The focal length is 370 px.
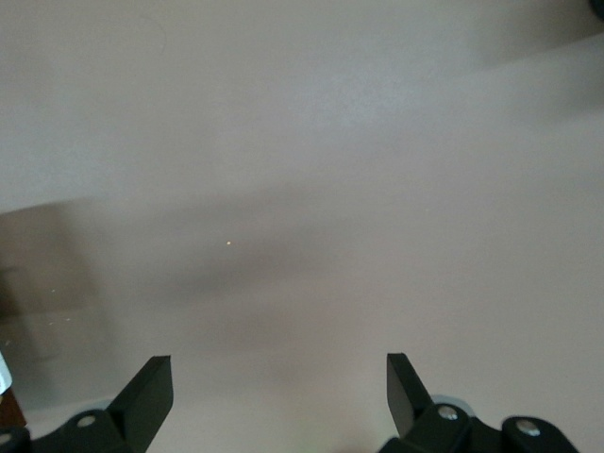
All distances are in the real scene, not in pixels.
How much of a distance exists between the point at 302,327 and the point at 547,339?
407 millimetres

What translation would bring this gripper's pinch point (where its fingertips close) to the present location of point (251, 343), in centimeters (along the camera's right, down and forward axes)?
(-7.8, 13.4, 45.1)

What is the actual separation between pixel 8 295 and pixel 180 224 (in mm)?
328

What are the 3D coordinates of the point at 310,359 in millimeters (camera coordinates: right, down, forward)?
(11, 222, 618)

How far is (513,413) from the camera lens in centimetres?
63.3

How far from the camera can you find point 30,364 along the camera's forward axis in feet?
2.087

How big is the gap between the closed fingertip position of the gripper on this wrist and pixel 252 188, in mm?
414

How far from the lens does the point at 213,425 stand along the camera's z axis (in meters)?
0.655

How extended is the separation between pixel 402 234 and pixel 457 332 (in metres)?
0.195

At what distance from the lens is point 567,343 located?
1.967ft

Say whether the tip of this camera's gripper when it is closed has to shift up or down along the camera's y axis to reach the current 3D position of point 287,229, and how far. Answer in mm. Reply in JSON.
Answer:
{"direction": "up", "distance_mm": 57}

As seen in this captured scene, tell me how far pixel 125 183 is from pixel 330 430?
547 millimetres

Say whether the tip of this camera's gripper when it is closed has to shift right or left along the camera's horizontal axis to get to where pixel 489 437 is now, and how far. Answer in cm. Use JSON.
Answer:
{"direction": "right", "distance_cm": 6.2}

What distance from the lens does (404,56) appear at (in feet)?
1.661

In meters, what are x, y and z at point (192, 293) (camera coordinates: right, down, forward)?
(-0.182, 0.108, 0.597)

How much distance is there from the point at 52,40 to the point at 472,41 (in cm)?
58.9

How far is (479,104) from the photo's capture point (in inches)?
20.39

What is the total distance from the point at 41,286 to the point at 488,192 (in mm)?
732

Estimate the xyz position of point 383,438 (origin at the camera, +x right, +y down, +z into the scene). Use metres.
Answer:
(0.142, 0.379, 0.652)

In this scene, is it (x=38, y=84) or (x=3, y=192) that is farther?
(x=3, y=192)

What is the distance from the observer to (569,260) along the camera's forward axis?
1.859 ft

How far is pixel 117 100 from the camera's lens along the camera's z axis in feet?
1.739

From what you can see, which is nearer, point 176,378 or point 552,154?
point 552,154

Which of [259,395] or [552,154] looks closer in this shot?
[552,154]

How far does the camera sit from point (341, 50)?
1.663 ft
